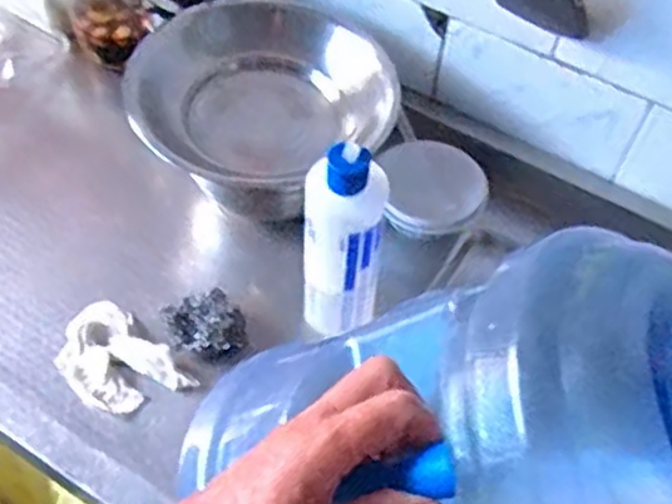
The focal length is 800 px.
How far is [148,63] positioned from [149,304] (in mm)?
223

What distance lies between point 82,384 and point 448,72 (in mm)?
452

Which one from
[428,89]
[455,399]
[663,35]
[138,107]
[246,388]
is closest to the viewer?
[455,399]

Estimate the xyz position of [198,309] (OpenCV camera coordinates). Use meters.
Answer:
(-0.120, 0.050, 0.701)

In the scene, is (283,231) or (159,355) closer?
(159,355)

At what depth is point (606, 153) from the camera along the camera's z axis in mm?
763

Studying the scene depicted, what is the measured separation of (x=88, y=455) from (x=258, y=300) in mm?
214

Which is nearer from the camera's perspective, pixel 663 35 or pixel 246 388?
pixel 246 388

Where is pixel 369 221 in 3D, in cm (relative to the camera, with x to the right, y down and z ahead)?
(2.5, -2.3, 60.6)

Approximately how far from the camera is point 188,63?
762 millimetres

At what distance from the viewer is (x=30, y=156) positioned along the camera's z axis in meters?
0.831

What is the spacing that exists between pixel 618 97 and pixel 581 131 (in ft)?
0.176

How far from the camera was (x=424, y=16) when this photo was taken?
75.9cm

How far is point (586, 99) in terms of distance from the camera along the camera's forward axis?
0.729 metres

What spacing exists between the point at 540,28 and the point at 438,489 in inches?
19.10

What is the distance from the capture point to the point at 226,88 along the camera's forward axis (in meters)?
0.772

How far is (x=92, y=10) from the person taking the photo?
878mm

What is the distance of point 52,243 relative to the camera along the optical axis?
756 millimetres

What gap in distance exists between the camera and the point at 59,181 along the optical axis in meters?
0.816

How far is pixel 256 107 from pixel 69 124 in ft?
0.764

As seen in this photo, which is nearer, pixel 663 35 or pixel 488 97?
pixel 663 35

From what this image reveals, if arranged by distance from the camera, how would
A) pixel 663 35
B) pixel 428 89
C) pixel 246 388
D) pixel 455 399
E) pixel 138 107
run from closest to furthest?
pixel 455 399, pixel 246 388, pixel 663 35, pixel 138 107, pixel 428 89

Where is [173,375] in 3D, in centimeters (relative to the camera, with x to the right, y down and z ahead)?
(-14.0, 10.6, 68.9)
